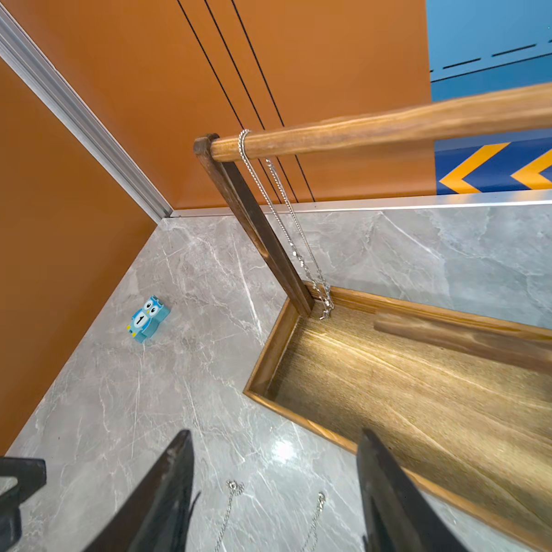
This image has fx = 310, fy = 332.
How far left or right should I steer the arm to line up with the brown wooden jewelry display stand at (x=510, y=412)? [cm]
20 centimeters right.
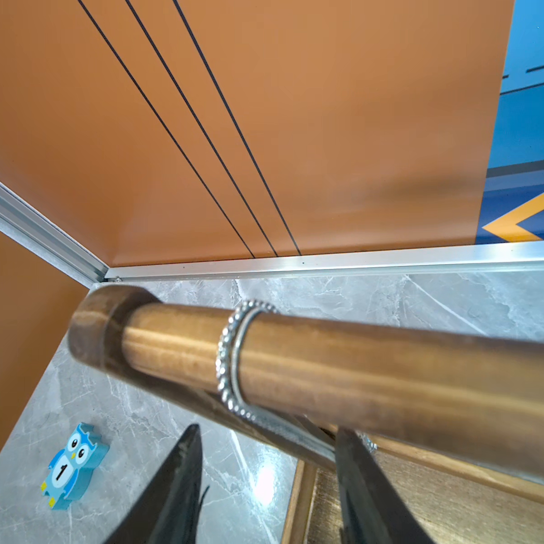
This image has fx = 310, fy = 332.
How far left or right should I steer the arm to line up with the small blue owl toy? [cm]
22 centimeters left.
